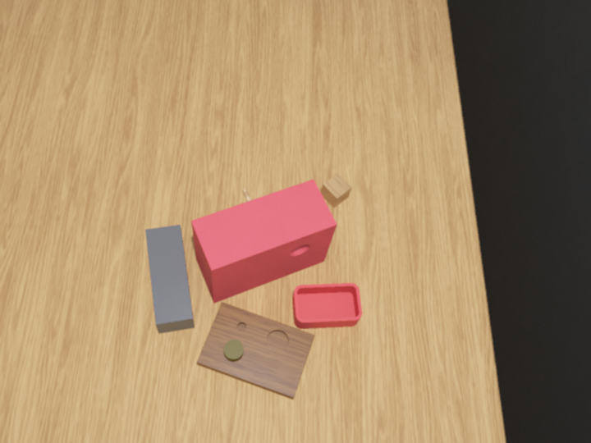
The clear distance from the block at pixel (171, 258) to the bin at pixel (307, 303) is 11.0 cm.
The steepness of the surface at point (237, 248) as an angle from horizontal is 0 degrees.
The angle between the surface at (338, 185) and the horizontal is 0 degrees.
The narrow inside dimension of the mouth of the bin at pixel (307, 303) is 3.6 cm.
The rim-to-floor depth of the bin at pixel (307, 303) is 2.1 cm.
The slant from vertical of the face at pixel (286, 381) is 90 degrees.
